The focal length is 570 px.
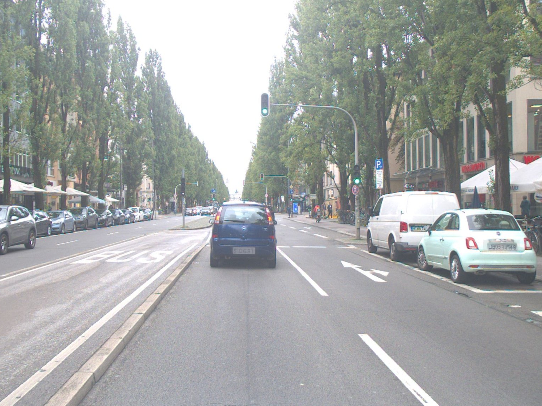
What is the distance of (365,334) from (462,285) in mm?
5600

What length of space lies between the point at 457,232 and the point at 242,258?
16.7 ft

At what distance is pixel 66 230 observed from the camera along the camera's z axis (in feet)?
116

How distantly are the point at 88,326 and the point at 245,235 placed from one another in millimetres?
7198

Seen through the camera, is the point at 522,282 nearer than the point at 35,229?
Yes

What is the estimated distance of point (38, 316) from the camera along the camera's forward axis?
7168 mm

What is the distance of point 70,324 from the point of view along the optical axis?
6738 mm

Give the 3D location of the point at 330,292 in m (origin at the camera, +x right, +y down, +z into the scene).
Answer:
(1.08, 1.56, 10.42)

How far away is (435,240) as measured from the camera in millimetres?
13522

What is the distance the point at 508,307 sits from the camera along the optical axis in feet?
29.7

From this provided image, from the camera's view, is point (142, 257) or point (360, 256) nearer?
point (142, 257)

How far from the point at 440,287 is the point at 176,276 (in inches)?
204

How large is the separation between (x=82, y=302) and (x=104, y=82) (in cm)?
5648

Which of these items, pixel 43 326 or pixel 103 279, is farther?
pixel 103 279

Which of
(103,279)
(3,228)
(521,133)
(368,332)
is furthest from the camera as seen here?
(521,133)

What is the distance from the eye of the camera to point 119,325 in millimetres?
6727

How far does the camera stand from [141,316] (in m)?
7.33

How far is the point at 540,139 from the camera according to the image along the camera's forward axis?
4090 centimetres

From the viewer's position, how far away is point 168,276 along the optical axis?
1137 cm

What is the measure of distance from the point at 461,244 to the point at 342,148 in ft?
118

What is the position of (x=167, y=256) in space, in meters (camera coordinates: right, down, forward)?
(-2.94, 1.44, 16.12)

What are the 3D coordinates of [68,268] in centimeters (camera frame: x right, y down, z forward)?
(-466, 144, 1296)

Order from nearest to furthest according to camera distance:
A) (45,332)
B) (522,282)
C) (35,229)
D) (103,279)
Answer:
(45,332) < (103,279) < (522,282) < (35,229)
